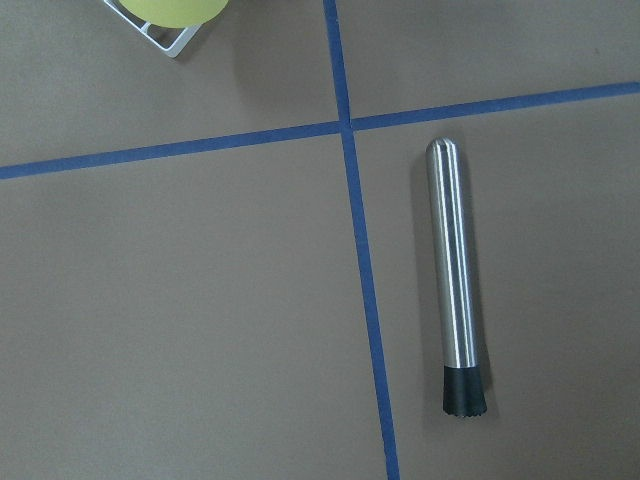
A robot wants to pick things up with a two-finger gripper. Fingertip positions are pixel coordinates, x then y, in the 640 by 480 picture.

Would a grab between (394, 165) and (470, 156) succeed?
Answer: No

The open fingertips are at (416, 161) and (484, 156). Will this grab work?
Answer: No

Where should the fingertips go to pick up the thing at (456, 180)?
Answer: [[421, 276], [480, 272]]

